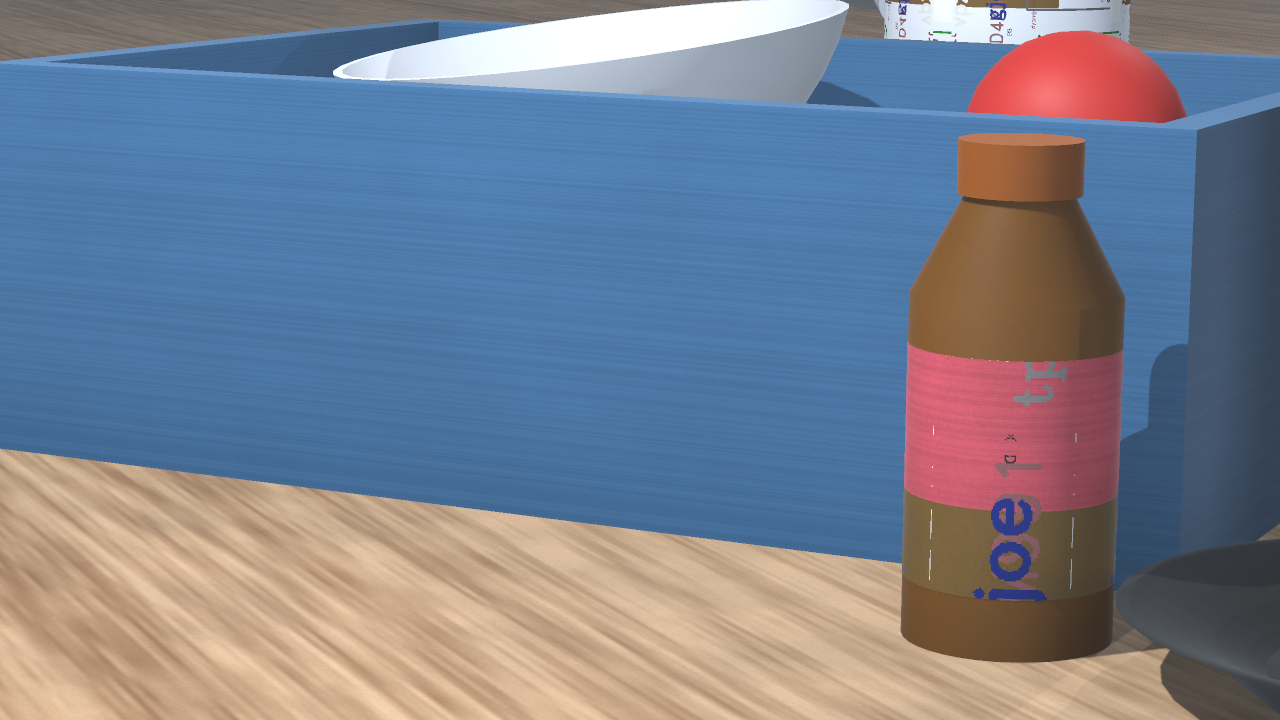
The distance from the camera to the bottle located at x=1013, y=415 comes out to 69.8 cm.
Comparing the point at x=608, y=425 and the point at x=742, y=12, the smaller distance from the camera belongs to the point at x=608, y=425.
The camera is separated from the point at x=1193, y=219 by 75.2 cm.
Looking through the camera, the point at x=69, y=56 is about 94.6 cm away.
